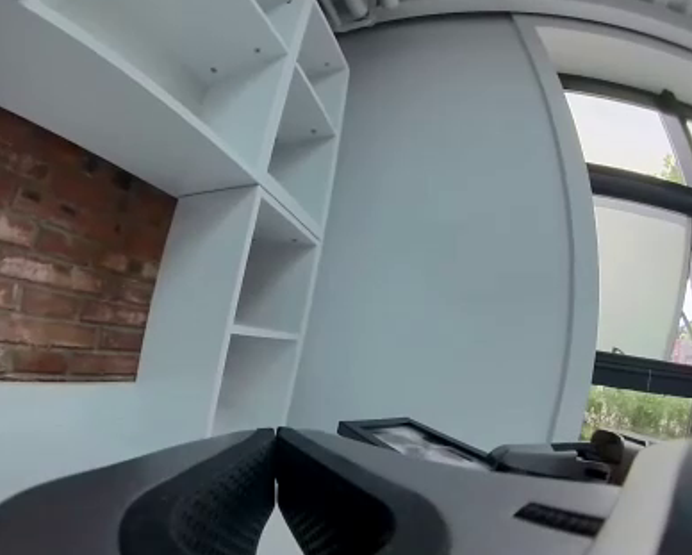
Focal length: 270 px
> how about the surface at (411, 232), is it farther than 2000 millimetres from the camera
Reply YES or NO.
NO
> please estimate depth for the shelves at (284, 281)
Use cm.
Roughly 69.8 centimetres.
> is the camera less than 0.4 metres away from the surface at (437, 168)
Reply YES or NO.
NO
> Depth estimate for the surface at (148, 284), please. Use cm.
Somewhere near 53.9 centimetres.
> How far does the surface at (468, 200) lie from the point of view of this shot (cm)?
That's 96.0 centimetres.
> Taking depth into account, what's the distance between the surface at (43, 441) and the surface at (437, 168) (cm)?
About 133.6 centimetres apart.
